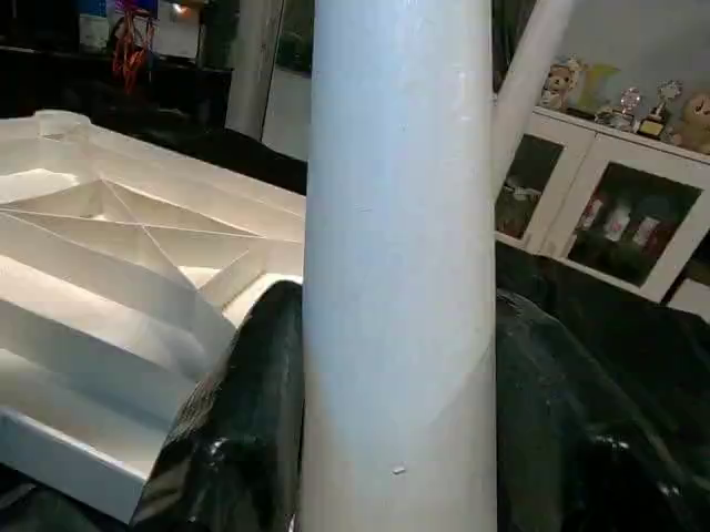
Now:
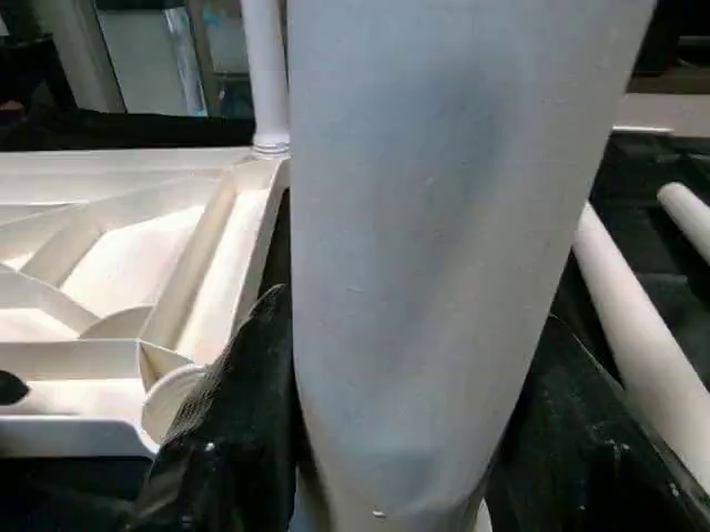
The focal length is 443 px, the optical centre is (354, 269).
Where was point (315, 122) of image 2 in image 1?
moved
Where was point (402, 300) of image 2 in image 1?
out of view
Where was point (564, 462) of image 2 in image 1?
on the gripper
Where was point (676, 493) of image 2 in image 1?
on the gripper
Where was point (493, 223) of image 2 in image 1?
out of view
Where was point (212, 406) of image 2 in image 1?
on the gripper
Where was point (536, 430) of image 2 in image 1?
on the gripper
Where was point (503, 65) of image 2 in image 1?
out of view
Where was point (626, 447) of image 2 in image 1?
on the gripper
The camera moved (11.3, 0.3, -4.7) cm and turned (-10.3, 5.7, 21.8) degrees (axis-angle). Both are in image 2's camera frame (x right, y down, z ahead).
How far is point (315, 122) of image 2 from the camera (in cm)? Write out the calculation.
Match in image 1: it moved, so can't triangulate
Depth: about 5.2 cm
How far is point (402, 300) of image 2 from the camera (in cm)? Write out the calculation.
Match in image 1: out of view, so can't triangulate
Depth: about 5.6 cm
